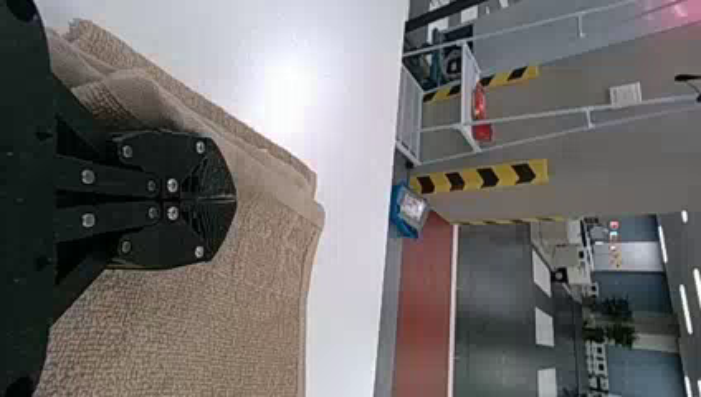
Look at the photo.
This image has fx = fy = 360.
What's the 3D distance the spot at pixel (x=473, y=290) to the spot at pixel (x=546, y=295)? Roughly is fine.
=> Straight line: 4.2 m.
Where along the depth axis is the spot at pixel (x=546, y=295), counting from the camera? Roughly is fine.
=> Estimated at 6.6 m.
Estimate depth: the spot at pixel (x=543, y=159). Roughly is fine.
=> Estimated at 1.9 m.
